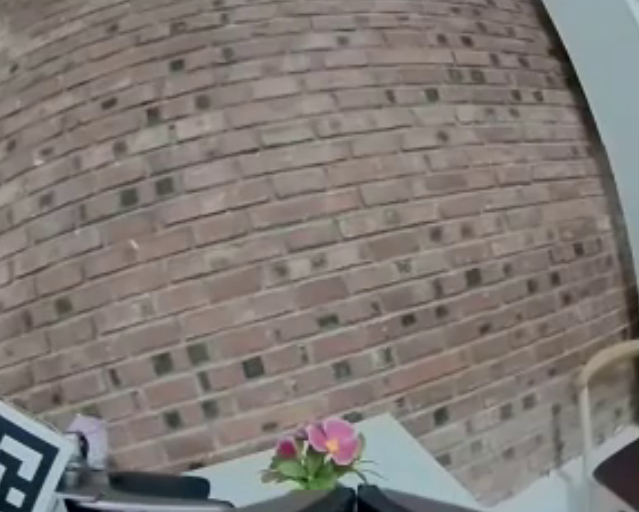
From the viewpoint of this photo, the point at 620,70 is 0.670m away.
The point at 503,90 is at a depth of 0.839m.
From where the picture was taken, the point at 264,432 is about 0.637m away.
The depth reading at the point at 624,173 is 0.729m.
